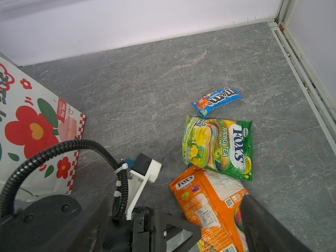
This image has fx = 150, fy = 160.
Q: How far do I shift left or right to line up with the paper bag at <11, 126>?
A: 28.2 cm to the left
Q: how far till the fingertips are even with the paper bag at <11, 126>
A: 17.4 cm
